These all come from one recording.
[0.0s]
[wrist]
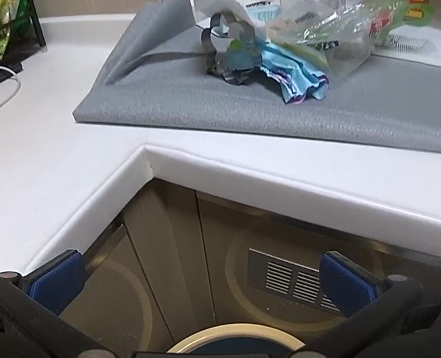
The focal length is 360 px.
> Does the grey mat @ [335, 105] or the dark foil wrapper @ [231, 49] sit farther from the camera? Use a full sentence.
Checking the grey mat @ [335, 105] against the dark foil wrapper @ [231, 49], the farther from the camera turns out to be the dark foil wrapper.
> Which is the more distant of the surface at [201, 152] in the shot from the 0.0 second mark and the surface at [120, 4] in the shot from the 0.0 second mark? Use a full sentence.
Out of the surface at [201, 152] in the shot from the 0.0 second mark and the surface at [120, 4] in the shot from the 0.0 second mark, the one further from the camera is the surface at [120, 4] in the shot from the 0.0 second mark.
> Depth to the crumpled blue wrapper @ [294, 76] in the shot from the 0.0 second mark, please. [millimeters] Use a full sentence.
The crumpled blue wrapper @ [294, 76] in the shot from the 0.0 second mark appears at a camera distance of 386 millimetres.
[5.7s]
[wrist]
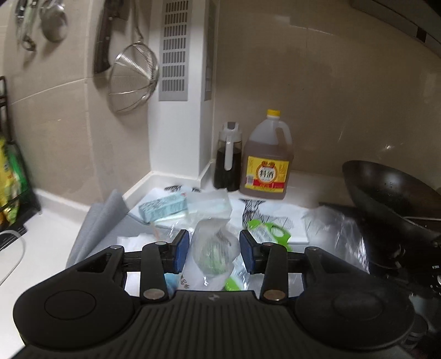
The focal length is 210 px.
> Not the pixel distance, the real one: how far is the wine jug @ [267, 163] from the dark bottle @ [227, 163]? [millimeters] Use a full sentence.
The vector from the wine jug @ [267, 163] to the dark bottle @ [227, 163] has a length of 117 millimetres.
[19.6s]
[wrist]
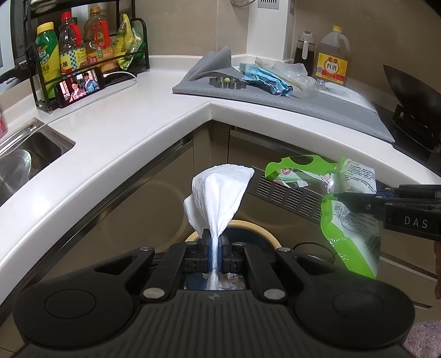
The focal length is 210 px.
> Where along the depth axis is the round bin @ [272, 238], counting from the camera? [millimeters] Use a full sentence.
Seen from the camera, the round bin @ [272, 238] lies at a depth of 558 millimetres.
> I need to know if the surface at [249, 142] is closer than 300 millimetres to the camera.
No
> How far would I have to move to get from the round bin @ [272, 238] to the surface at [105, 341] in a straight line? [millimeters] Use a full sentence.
The surface at [105, 341] lies at a distance from the round bin @ [272, 238] of about 566 millimetres.
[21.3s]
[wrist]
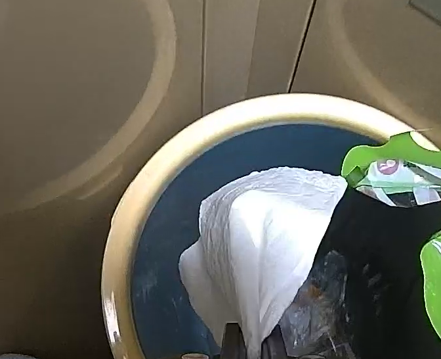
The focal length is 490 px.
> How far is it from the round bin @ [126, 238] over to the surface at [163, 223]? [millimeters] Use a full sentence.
Between the round bin @ [126, 238] and the surface at [163, 223], the distance is 41 millimetres.
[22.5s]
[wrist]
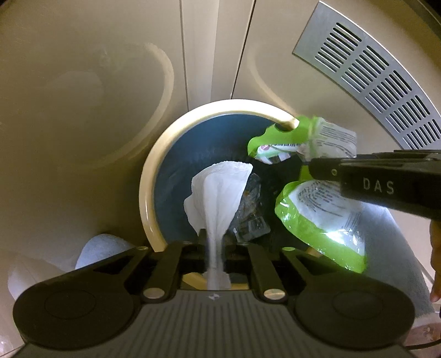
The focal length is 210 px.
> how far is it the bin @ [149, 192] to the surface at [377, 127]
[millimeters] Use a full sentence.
Taking depth into account, the bin @ [149, 192] and the surface at [377, 127] are 328 millimetres apart.
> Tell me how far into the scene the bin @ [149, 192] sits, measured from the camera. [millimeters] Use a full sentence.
From where the picture was taken, the bin @ [149, 192] is about 264 millimetres away.
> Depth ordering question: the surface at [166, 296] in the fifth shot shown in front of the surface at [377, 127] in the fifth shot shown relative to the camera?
Yes
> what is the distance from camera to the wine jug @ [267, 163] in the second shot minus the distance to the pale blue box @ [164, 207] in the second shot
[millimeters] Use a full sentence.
The distance from the camera to the wine jug @ [267, 163] in the second shot minus the distance to the pale blue box @ [164, 207] in the second shot comes out to 77 millimetres.
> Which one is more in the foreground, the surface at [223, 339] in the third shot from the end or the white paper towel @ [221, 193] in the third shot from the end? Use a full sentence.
Between the white paper towel @ [221, 193] in the third shot from the end and the surface at [223, 339] in the third shot from the end, the nearer to the camera turns out to be the surface at [223, 339] in the third shot from the end.
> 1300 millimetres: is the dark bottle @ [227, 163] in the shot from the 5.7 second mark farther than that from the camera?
No
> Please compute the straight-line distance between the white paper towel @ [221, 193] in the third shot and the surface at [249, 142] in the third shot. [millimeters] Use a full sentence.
The segment joining the white paper towel @ [221, 193] in the third shot and the surface at [249, 142] in the third shot has a length of 342 millimetres.
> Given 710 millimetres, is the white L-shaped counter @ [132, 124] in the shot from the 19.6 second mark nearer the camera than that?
Yes
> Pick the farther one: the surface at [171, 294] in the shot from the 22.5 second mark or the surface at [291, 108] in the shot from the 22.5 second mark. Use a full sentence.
Of the surface at [171, 294] in the shot from the 22.5 second mark and the surface at [291, 108] in the shot from the 22.5 second mark, the one sitting further away is the surface at [291, 108] in the shot from the 22.5 second mark.
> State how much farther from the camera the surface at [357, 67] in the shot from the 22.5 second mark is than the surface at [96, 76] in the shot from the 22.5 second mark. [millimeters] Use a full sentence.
Relative to the surface at [96, 76] in the shot from the 22.5 second mark, the surface at [357, 67] in the shot from the 22.5 second mark is further back by 31 millimetres.
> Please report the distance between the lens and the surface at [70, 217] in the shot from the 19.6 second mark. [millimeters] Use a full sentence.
The distance from the camera to the surface at [70, 217] in the shot from the 19.6 second mark is 214 millimetres.
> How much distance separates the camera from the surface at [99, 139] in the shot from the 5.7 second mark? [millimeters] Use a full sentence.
The surface at [99, 139] in the shot from the 5.7 second mark is at a depth of 375 millimetres.
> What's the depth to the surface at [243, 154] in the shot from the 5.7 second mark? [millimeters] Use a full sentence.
The camera depth at the surface at [243, 154] in the shot from the 5.7 second mark is 599 millimetres.
